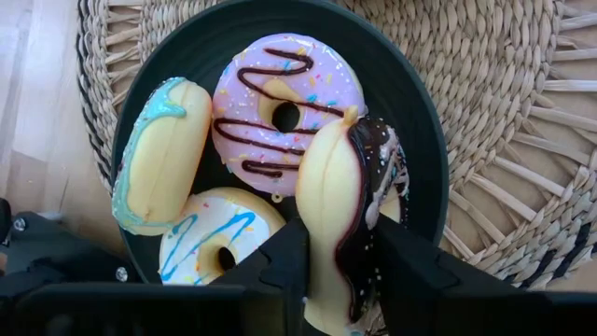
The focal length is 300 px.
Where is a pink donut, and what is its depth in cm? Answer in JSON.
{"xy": [289, 69], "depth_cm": 15.1}
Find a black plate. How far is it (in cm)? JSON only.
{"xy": [196, 51], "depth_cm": 18.0}
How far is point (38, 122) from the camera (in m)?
0.26
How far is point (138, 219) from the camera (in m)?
0.14
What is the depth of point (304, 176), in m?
0.09
